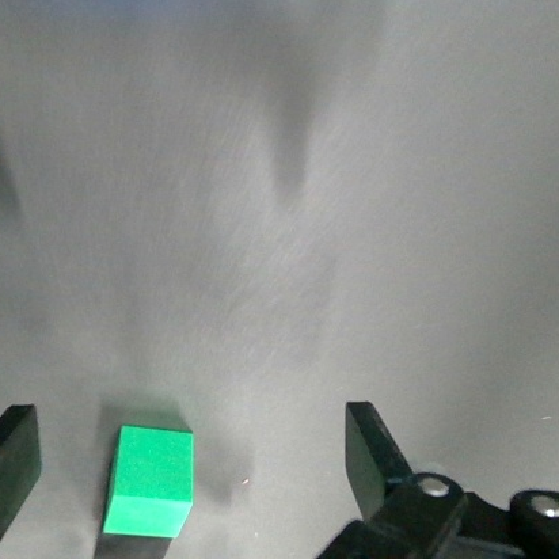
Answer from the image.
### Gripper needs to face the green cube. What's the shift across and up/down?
Left 0.9 inches and down 1.8 inches

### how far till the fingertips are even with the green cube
2.3 inches

